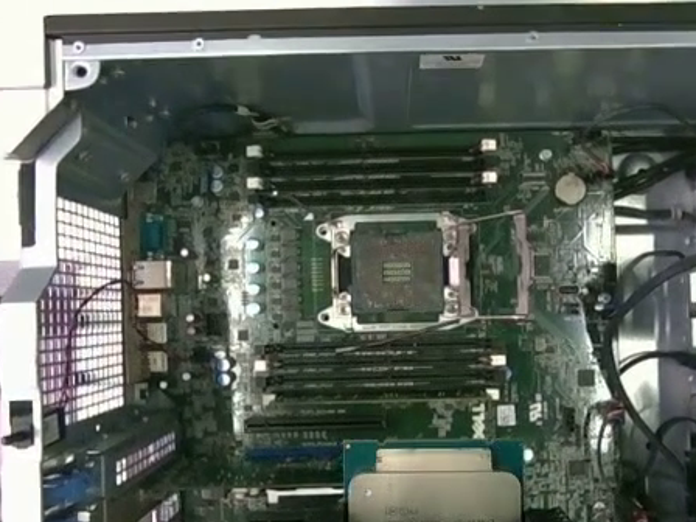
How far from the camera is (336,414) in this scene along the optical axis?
0.395 meters

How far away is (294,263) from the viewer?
15.82 inches

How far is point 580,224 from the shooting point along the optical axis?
15.48 inches

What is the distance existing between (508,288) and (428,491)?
10.56 inches

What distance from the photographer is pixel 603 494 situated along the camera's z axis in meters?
0.378

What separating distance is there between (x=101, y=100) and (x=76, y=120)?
21 mm

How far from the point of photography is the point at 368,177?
404 millimetres

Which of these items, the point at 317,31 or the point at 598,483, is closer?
the point at 317,31

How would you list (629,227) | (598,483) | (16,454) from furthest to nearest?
(629,227) > (598,483) > (16,454)

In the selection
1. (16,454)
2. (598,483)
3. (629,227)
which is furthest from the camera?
(629,227)

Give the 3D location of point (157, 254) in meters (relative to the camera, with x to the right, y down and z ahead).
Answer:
(-0.122, -0.004, 0.410)

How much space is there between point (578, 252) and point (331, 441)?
20.3 centimetres

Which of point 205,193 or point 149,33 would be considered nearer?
point 149,33

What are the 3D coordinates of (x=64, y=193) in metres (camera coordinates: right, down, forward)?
(-0.139, -0.033, 0.316)

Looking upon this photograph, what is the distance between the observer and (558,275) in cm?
39.2

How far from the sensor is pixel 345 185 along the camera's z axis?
1.329 feet

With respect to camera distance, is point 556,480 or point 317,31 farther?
point 556,480

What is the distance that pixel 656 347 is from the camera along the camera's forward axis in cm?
39.5

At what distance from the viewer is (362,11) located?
259 mm

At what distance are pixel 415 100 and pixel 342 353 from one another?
164mm

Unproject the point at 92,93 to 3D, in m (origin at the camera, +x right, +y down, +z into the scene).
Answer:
(-0.113, -0.074, 0.287)

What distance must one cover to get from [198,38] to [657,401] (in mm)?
352

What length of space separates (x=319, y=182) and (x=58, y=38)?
0.576 feet
